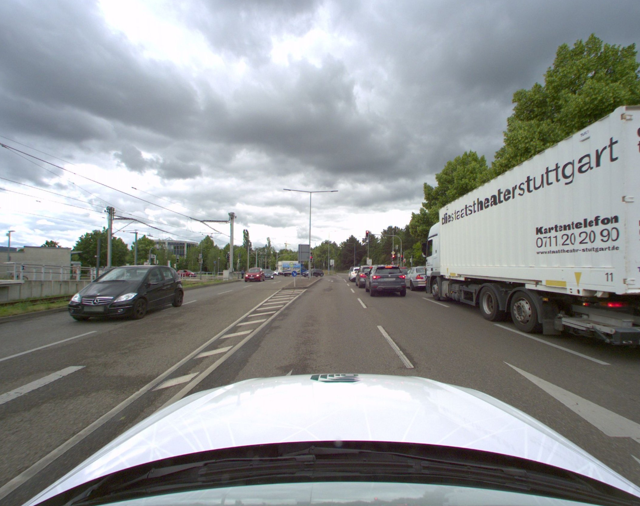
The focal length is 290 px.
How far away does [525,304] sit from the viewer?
6.21 m

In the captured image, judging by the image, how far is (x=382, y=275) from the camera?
1358 centimetres

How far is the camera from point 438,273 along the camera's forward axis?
37.9ft

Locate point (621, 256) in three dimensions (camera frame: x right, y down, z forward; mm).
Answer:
(4254, 48, 3972)

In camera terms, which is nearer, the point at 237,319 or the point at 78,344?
the point at 78,344

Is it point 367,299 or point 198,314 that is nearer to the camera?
point 198,314

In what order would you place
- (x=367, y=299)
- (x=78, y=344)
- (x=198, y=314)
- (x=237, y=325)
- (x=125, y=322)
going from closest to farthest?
(x=78, y=344)
(x=237, y=325)
(x=125, y=322)
(x=198, y=314)
(x=367, y=299)

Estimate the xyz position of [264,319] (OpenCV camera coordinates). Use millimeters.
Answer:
(-1594, 1907, 8387)

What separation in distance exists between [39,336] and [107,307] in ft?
6.48

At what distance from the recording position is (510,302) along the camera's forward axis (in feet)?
22.6

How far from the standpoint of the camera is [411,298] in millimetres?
13051

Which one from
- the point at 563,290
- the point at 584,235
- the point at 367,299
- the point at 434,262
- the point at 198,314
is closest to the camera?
the point at 584,235

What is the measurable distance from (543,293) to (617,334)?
1.88 m

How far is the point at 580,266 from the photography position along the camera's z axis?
4.65 m

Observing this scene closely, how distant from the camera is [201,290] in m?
20.3

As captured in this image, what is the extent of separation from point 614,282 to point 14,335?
11.6 metres

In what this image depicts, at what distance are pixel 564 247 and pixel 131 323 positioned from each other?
10.3 m

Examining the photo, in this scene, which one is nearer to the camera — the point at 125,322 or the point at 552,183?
the point at 552,183

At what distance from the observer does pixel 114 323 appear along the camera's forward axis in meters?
8.31

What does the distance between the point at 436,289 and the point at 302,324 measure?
6830mm

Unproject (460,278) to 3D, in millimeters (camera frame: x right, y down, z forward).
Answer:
(4663, 840, 9521)

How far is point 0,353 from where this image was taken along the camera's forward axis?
5.43m

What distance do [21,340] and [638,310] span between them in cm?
1162
